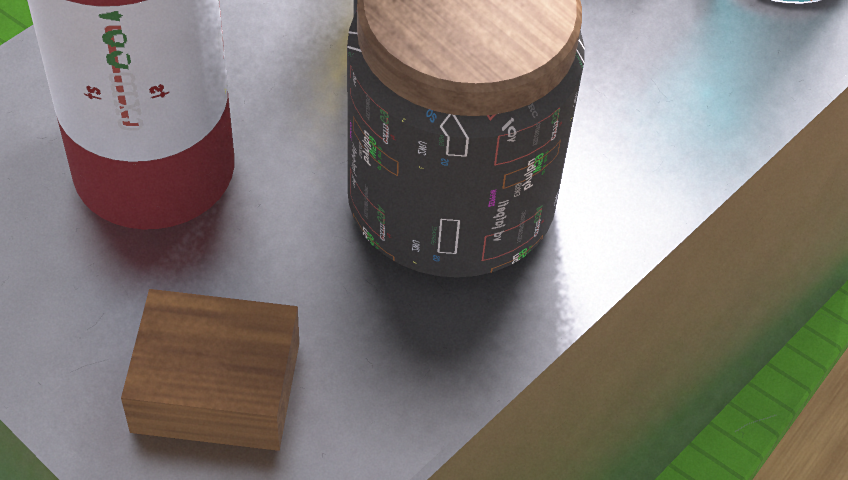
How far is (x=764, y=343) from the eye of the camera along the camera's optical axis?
808 millimetres

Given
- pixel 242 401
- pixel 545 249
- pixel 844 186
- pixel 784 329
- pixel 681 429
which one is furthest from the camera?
pixel 784 329

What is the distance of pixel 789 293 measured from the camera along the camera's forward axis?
77.4cm

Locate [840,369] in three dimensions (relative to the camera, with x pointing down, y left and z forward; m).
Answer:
(0.145, -0.468, 1.688)

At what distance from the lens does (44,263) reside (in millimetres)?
531

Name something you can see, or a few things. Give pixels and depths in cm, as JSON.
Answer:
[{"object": "jar", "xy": [459, 127], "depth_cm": 46.3}]

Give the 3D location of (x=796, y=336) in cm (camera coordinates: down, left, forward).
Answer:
(5.6, -21.5, 86.6)

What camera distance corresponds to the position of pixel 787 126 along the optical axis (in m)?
0.58

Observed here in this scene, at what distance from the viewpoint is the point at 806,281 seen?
2.590ft

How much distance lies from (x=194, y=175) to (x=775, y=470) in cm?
120.9

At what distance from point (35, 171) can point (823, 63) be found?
1.017ft

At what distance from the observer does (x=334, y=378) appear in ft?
1.67

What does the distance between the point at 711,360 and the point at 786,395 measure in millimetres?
136

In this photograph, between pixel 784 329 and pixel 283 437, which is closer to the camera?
pixel 283 437

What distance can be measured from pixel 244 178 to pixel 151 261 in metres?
0.05

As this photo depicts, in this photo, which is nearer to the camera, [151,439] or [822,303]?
[151,439]

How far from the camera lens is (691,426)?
79.6cm

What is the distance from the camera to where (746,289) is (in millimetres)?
686
